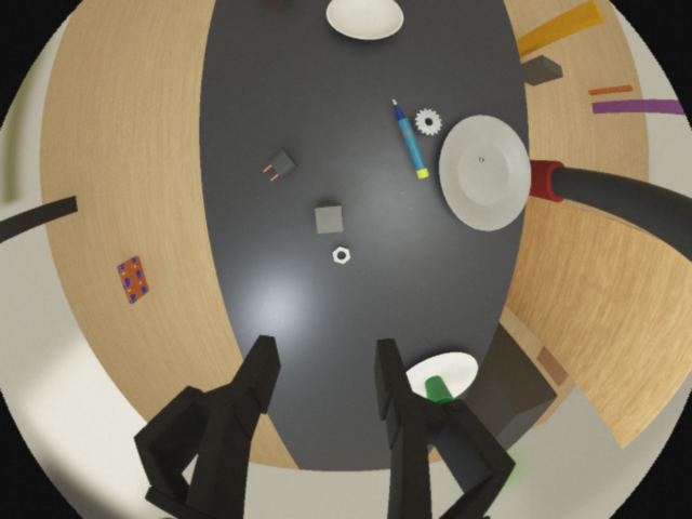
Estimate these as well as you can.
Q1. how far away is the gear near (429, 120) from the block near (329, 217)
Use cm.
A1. 22.3

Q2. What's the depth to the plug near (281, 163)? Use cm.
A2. 31.1

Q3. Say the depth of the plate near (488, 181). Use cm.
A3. 33.7

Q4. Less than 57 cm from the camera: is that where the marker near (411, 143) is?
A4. yes

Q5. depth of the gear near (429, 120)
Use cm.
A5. 29.7

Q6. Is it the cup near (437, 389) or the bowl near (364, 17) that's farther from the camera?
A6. cup

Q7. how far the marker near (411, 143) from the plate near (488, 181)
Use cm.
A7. 16.0

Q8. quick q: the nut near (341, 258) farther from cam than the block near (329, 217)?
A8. yes

